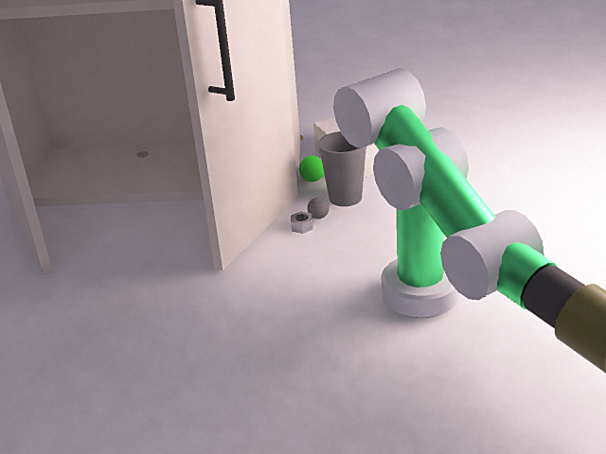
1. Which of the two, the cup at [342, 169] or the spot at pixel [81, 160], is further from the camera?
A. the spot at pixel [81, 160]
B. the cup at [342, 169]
A.
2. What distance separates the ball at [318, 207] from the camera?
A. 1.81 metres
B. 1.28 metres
B.
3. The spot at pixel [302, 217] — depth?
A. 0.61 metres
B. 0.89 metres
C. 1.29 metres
C.
